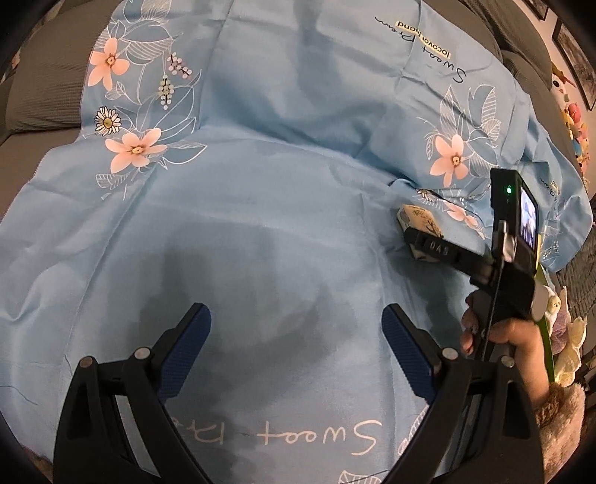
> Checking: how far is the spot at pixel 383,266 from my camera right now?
around 221 mm
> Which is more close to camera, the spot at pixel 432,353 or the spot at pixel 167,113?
the spot at pixel 432,353
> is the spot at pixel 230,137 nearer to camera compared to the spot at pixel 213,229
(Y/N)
N
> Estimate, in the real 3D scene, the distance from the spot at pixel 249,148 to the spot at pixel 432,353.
around 301 mm
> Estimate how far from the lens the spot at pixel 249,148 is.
around 287 mm
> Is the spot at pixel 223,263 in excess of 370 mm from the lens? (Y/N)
N
